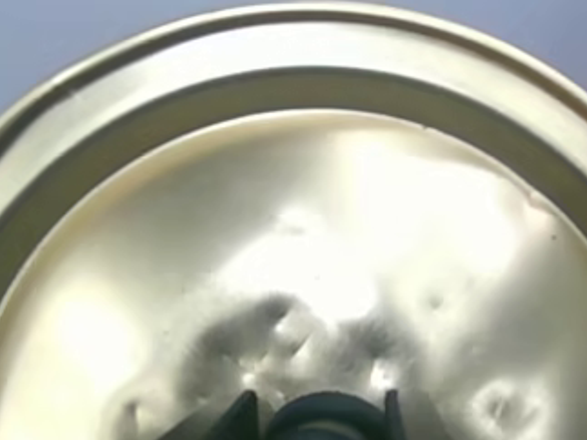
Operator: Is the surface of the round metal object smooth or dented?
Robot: It is dented, with several small dings and bumps.
Operator: I need to know which of the lid @ <349, 210> and the spot at pixel <547, 15> is farther from the camera.
Robot: spot at pixel <547, 15>
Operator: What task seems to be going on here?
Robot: The gripper seems to be positioned over a round metal object, perhaps to handle it, but the exact task isn't clear.
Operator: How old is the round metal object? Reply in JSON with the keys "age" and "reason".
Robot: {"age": null, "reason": "The photo can't show how old the object is."}
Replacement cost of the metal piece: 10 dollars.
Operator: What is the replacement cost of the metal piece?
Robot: 10 dollars
